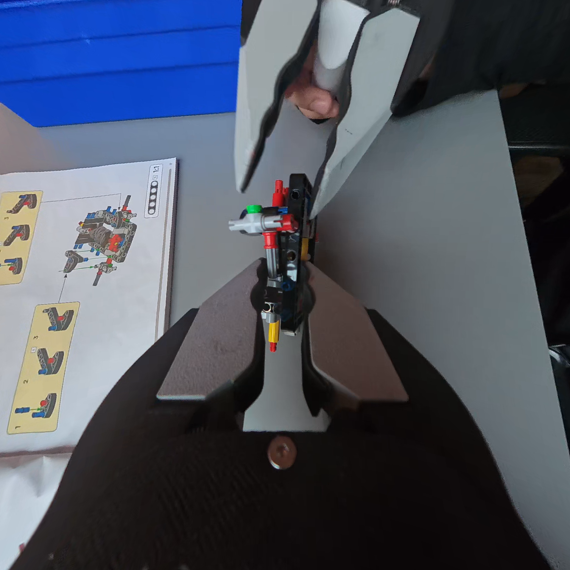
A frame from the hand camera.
depth to point <90, 62> (mm): 215
farther object (point <561, 284> | point <546, 500>): point <561, 284>
farther from viewpoint point <353, 97> vs point <431, 168>: point <431, 168>
point <524, 40> vs point <422, 359> depth delta (mm): 133
Euclidean point <524, 40>–point <353, 97> (mm): 230
